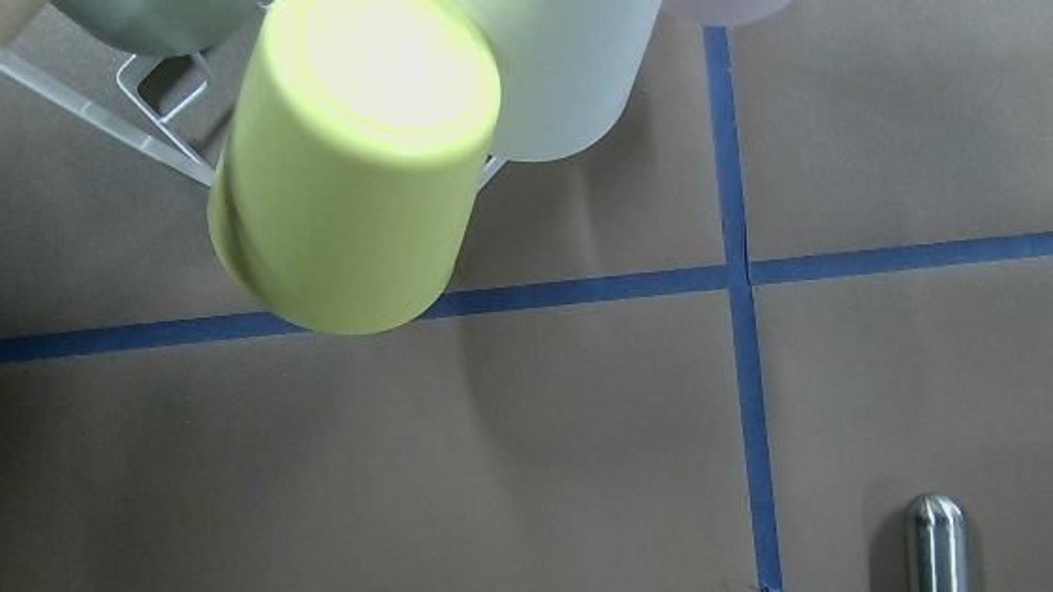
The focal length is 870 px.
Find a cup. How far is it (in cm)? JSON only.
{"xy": [369, 100], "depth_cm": 20.0}
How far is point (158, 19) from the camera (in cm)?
26.5
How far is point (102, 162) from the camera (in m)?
0.349
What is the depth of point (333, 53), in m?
0.199
